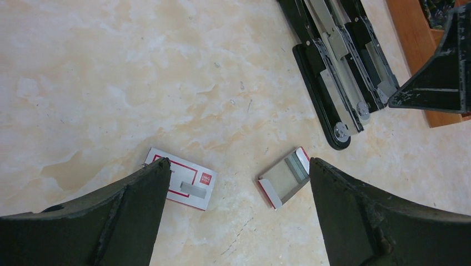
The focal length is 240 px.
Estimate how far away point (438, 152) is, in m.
0.442
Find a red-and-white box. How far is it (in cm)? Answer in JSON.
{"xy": [193, 178], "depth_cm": 22.7}
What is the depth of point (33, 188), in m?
0.184
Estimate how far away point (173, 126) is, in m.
0.241
